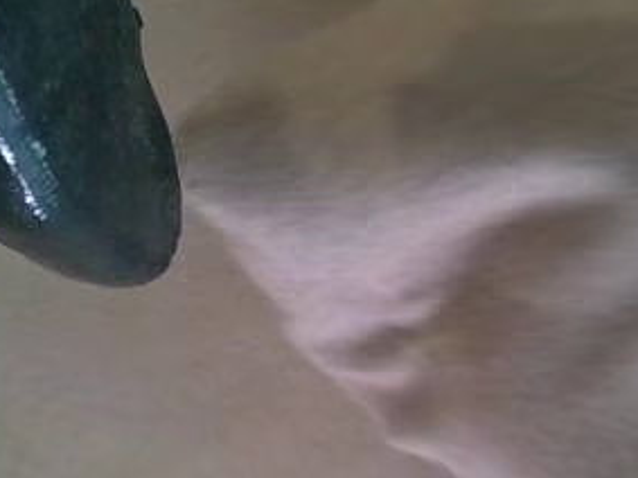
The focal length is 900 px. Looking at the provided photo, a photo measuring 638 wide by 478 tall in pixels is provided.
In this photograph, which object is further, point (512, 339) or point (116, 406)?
point (116, 406)

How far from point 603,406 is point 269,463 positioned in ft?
0.464

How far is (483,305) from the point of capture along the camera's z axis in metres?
0.130

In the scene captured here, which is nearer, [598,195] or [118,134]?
[118,134]

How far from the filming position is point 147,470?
25.9 centimetres

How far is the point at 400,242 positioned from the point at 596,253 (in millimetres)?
26

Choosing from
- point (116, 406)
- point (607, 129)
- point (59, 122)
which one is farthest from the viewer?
point (116, 406)

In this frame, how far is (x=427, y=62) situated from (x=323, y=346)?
0.225ft

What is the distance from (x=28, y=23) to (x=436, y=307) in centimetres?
8.3

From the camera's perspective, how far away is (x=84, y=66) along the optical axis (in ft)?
0.248

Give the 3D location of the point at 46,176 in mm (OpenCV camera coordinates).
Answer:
(-21, -5, 74)

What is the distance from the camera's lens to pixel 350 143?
0.387 feet

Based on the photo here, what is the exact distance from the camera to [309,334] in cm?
16.8

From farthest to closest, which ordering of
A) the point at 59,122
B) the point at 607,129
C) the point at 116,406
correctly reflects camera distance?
the point at 116,406 → the point at 607,129 → the point at 59,122

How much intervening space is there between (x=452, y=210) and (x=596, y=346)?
0.096 ft

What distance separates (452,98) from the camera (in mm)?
115

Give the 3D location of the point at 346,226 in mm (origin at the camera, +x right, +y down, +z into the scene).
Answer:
(4, -2, 123)

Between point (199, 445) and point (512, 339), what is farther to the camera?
point (199, 445)

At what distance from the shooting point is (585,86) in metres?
0.114

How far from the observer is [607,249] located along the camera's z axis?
0.118 metres

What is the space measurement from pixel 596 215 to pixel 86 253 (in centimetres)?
6.5

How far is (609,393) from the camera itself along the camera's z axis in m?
0.125

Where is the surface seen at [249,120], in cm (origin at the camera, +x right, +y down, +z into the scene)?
(-1.0, -1.6, 13.0)
